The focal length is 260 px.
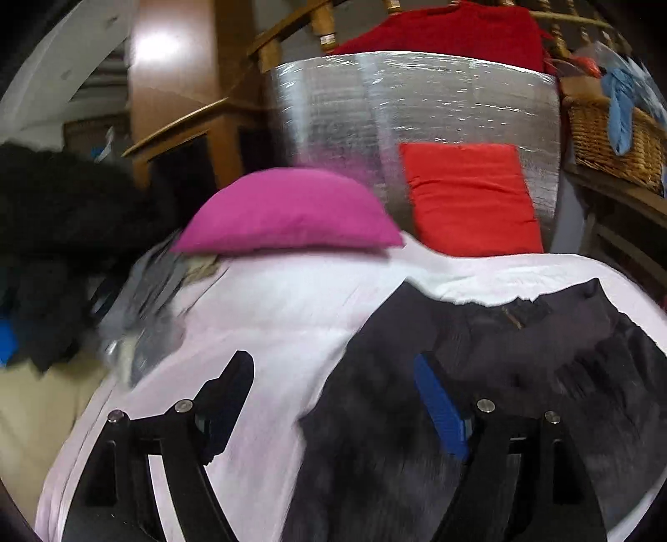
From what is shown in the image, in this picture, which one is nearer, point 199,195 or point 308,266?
point 308,266

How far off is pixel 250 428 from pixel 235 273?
0.293 metres

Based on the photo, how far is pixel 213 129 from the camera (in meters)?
0.549

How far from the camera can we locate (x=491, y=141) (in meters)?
0.611

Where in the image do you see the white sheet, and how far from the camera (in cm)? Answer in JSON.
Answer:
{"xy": [271, 316], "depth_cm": 43.1}

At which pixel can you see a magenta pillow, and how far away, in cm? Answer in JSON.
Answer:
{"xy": [291, 217], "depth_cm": 38.5}

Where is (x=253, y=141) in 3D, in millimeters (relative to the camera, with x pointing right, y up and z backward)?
(-252, 458, -692)

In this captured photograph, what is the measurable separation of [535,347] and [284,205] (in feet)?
1.378

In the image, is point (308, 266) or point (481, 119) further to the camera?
point (481, 119)

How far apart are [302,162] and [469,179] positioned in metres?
0.530

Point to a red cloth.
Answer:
[450, 29]

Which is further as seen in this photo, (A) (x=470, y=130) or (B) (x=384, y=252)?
(A) (x=470, y=130)

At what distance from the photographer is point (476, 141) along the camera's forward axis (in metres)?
0.627

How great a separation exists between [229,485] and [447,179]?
0.794m

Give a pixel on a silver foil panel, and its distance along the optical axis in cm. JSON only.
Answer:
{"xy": [396, 96], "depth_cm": 60.6}

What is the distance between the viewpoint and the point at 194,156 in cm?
59.2

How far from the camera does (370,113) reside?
25.75 inches

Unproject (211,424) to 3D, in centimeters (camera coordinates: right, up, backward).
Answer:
(-3.9, -4.5, -6.6)

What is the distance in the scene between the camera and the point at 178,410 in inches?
2.58

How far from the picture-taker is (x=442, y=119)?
618 mm

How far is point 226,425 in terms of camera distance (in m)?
0.075

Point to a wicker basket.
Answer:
(604, 138)

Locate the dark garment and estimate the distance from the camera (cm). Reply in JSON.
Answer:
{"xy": [520, 355], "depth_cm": 23.4}
